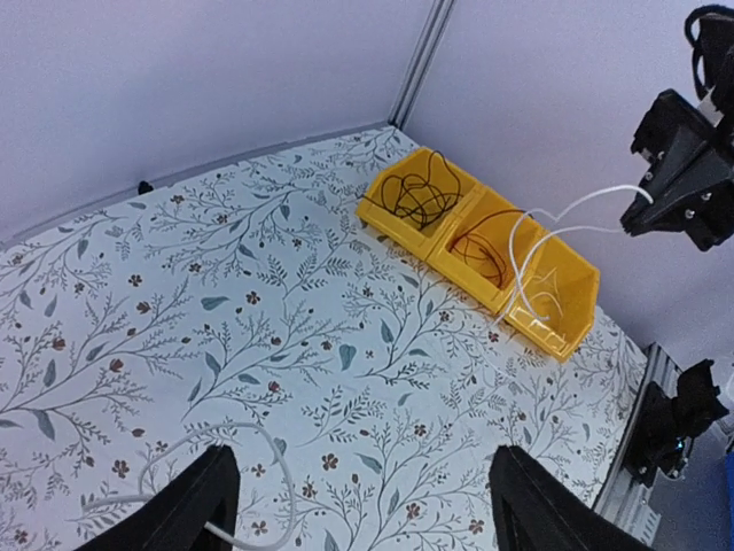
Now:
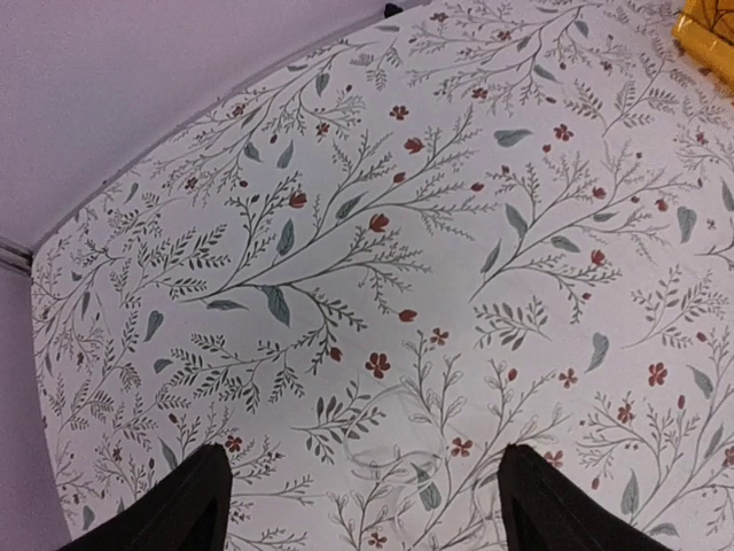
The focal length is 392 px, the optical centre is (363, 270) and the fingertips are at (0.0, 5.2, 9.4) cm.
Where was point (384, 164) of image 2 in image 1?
[121, 321]
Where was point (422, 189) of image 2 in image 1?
[147, 341]
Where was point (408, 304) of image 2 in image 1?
[138, 425]
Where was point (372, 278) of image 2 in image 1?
[112, 406]
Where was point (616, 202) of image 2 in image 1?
[289, 347]
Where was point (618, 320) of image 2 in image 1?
[292, 428]
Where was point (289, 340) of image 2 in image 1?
[55, 452]
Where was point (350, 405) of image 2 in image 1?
[104, 499]
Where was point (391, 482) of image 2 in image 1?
out of view
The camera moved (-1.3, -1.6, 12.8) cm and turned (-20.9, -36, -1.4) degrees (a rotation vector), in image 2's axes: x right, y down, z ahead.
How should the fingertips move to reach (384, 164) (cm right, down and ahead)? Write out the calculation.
Match in image 1: (121, 321)
Lens distortion: too large to triangulate
Depth by eye ≈ 30.9 cm
Right of the camera ≈ 1.7 cm
Down from the camera ≈ -8.5 cm
Offset = (right, down, depth) - fingertips = (1.7, -8.5, 30.9) - (0.0, 5.2, 9.4) = (1.7, -13.7, 21.5) cm
Is that point where the fingertips would close? no
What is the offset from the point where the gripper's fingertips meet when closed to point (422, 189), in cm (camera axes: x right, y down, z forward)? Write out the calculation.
Match in image 1: (147, 341)
Lens distortion: too large to triangulate
Depth by eye ≈ 29.4 cm
Right of the camera ≈ 4.6 cm
Down from the camera ≈ -6.2 cm
Offset = (right, down, depth) - fingertips = (4.6, -6.2, 29.4) - (0.0, 5.2, 9.4) = (4.6, -11.4, 20.0) cm
Is that point where the fingertips would close? no
